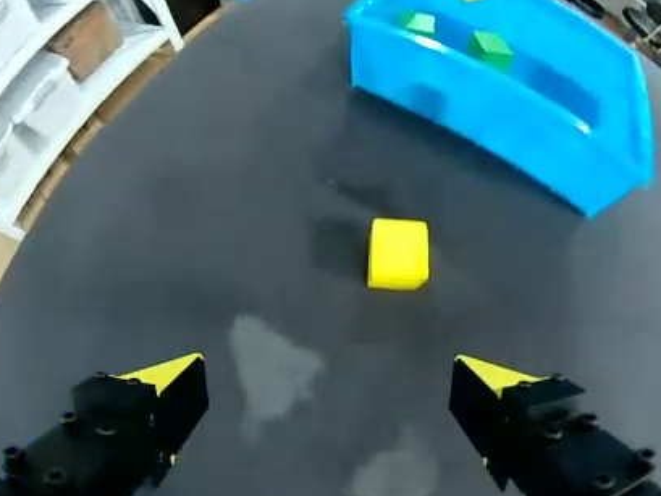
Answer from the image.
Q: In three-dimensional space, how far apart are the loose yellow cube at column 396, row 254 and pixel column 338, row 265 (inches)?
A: Close to 1.7in.
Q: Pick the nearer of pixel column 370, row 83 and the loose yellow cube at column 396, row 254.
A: The nearer one is the loose yellow cube at column 396, row 254.
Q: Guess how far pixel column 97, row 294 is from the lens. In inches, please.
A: 8.0in, roughly.
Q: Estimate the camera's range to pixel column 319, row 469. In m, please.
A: That's 0.169m.
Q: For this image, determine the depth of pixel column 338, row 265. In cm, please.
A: About 20.7cm from the camera.
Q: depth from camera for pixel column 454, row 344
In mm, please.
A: That's 190mm.
